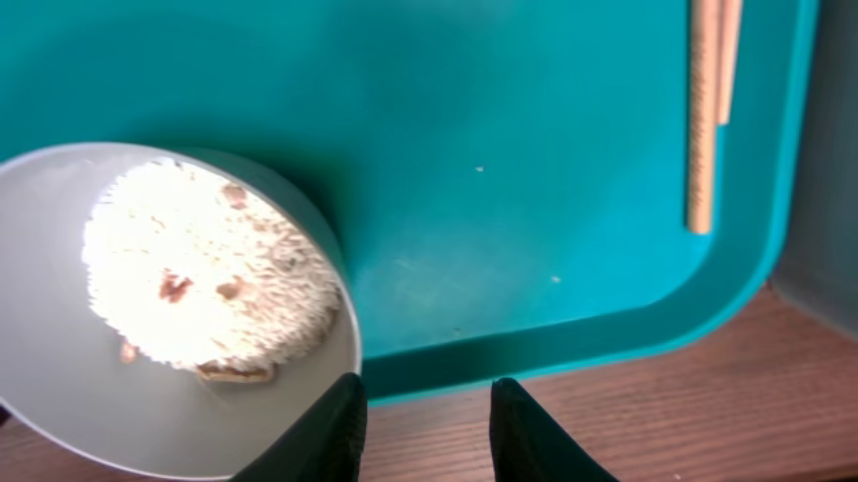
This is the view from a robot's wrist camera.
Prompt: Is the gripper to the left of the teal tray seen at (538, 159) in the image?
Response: yep

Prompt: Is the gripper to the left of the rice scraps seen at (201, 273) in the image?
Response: nope

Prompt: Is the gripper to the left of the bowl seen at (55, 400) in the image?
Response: nope

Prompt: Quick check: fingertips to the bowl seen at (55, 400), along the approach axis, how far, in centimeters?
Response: 3.7

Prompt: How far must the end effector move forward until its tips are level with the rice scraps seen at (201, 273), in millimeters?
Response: 60

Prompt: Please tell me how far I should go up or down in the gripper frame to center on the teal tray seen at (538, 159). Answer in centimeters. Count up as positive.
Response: 3.0

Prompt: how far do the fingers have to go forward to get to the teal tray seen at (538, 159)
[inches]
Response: 3.3

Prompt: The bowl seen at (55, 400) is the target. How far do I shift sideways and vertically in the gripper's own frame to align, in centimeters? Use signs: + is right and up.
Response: [-12.7, -4.1]

